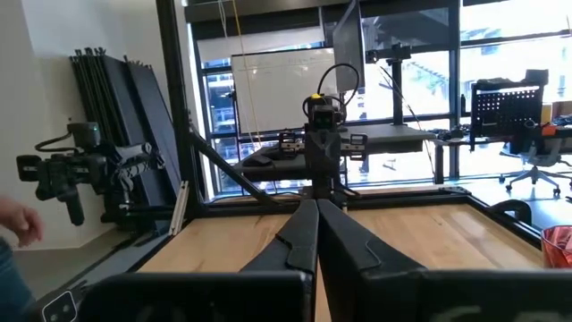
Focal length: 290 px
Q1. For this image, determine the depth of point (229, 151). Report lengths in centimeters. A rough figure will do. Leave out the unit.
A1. 366

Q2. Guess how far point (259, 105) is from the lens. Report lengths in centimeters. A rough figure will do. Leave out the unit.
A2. 336

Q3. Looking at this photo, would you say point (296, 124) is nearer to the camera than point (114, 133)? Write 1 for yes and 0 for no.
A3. 0

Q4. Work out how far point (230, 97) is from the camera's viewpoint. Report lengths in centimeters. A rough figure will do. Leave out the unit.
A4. 356

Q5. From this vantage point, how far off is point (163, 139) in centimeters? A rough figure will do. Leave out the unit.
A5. 310

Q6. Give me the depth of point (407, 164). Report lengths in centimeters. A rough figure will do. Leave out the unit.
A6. 345

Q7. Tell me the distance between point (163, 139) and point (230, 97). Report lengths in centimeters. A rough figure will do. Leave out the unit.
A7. 94

